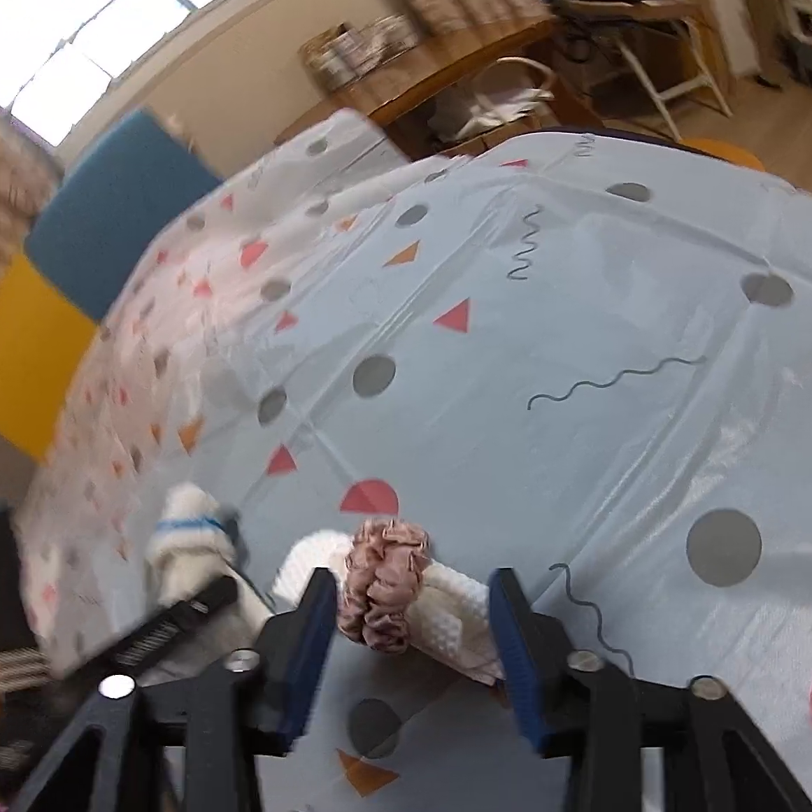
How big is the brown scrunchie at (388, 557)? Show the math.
Physical size ≈ 5.1 cm
Edge pixels: (365, 643), (398, 520)
Apparent size = √((398 − 365)² + (643 − 520)²) = 127 px
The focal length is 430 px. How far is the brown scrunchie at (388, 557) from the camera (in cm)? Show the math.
Depth = focal length × physical size ÷ apparent size = 430 × 5.1 ÷ 127 = 17.3 cm
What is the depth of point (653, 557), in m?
0.145
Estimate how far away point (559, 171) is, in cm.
25.7
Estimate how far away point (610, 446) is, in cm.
17.2
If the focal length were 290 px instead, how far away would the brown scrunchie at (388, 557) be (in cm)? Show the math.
Depth = focal length × physical size ÷ apparent size = 290 × 5.1 ÷ 127 = 11.6 cm
